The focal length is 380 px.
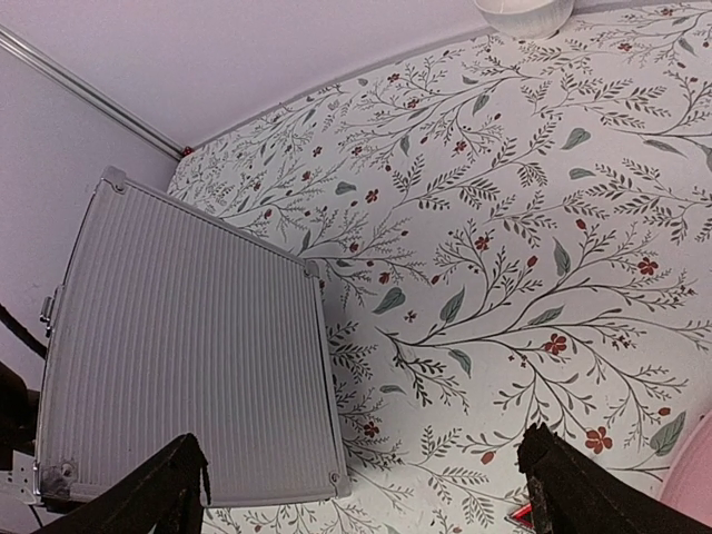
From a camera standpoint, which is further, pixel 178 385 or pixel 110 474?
pixel 178 385

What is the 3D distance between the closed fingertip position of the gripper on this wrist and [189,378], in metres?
0.155

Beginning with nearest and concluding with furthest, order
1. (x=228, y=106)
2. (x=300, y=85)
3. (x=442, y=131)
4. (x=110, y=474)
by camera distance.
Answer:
(x=110, y=474) → (x=442, y=131) → (x=300, y=85) → (x=228, y=106)

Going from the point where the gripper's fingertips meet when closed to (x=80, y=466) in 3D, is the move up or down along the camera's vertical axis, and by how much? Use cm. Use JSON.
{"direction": "down", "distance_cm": 4.8}

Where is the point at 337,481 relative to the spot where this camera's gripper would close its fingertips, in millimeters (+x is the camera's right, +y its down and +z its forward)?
(-16, 106, 154)

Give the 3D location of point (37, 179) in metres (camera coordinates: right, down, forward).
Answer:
(-0.689, -0.183, 0.598)

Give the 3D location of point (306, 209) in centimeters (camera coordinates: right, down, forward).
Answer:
(-6.3, -6.8, 46.0)

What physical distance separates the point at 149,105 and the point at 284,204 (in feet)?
1.691

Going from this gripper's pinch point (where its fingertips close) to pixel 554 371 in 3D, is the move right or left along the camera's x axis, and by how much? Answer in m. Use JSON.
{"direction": "right", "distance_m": 0.136}

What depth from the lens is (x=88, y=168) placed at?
698mm

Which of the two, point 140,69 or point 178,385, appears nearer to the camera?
point 178,385

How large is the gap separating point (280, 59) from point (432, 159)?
361 millimetres

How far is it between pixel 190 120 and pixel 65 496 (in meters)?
0.806

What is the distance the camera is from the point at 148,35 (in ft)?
1.715

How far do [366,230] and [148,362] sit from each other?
252 mm

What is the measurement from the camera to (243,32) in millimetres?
513

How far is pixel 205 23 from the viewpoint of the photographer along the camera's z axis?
49.8 centimetres

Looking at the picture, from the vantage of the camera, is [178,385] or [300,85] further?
[300,85]

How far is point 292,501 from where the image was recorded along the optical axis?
214mm

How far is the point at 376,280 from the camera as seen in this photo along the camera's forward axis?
35.6 centimetres

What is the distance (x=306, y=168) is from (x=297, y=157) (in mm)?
37

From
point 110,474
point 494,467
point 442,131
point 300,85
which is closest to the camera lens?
point 110,474

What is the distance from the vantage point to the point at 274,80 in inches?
23.99

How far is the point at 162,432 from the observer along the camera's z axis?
0.179 metres

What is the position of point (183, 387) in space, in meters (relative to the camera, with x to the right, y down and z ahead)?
(-0.104, 0.073, 0.202)

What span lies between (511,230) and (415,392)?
6.01 inches

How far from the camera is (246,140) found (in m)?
0.647
